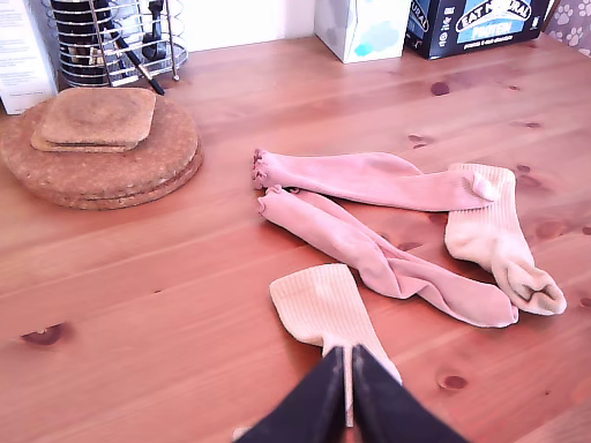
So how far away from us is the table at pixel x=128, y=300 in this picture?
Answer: The depth is 42.5cm.
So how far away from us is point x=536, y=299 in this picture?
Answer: The depth is 40.9cm.
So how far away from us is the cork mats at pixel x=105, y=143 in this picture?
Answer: The depth is 51.0cm.
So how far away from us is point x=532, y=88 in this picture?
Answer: The depth is 74.1cm.
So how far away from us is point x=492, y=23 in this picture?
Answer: The depth is 80.3cm.
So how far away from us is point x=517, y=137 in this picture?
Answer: The depth is 63.8cm.
